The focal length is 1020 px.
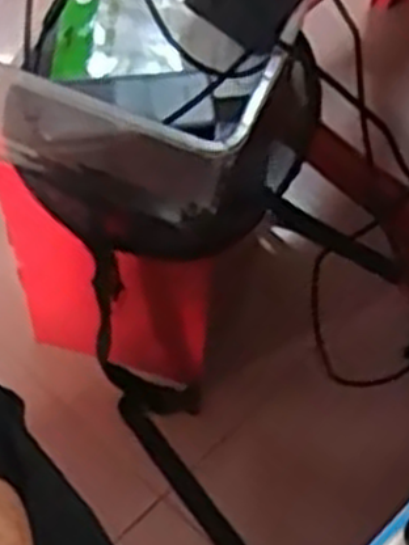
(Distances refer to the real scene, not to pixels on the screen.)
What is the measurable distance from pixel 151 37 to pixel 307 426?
1.456ft

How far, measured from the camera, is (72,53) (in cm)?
87.5

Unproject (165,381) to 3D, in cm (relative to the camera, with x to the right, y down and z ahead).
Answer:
(-4.1, 11.6, 107.6)

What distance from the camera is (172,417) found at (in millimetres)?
1080

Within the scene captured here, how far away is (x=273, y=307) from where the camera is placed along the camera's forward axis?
120.7cm

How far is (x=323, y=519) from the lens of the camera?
100.8 cm

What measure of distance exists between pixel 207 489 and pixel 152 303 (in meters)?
0.215

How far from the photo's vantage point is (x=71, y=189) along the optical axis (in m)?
0.822

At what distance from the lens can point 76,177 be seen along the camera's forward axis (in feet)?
2.668

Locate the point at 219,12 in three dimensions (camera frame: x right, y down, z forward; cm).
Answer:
(1.2, -21.2, 86.7)

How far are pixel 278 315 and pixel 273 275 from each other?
4.8 cm

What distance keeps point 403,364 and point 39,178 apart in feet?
1.554

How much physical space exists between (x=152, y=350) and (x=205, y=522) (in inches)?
7.26

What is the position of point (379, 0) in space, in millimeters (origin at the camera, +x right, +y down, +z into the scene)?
(228, -351, 1377)

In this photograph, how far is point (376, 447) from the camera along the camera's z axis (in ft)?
3.508

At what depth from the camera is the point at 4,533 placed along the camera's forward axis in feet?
0.979

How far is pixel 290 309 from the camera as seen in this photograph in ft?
3.930
